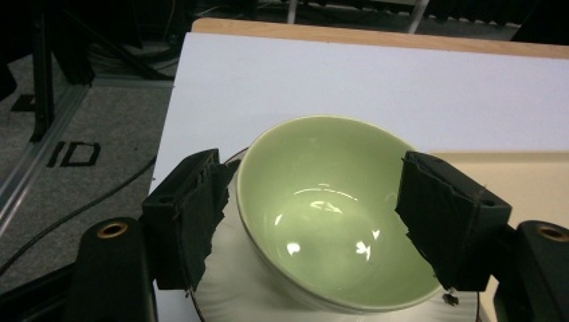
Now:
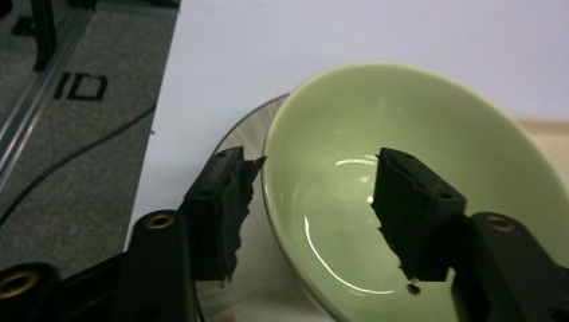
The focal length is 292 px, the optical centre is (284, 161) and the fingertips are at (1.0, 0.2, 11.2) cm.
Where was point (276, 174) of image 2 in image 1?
[250, 197]
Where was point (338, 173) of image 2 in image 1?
[304, 201]
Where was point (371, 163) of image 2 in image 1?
[328, 190]
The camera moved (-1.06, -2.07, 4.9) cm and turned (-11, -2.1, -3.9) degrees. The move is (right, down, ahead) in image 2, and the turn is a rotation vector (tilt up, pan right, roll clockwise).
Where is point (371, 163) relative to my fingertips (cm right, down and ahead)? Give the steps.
In image 1: (328, 190)
Lens distortion: small
With the camera's turn undone = (328, 190) rotated by (11, 2.1, 3.9) degrees = (339, 137)
Parallax in x = 339 - 371 = -32 px
Pixels from centre = 339 - 284 = 55 px
Depth = (focal length * move right - pixels from centre * move ahead) / parallax = (292 * (-1.06) - 55 * 4.9) / (-32) = (-309.52 - 269.5) / (-32) = -579.02 / (-32) = 18.1 cm
Right of the camera = (x - centre x) * depth / focal length = (371 - 284) * 18.1 / 292 = 5.4 cm
Down from the camera = (y - centre y) * depth / focal length = (163 - 161) * 18.1 / 292 = 0.1 cm
From the fingertips = (right, down, depth) - fingertips = (5.4, 0.1, 18.1) - (1.0, 0.2, 11.2) = (4.4, -0.1, 6.9) cm
Is that point where the fingertips would close? no
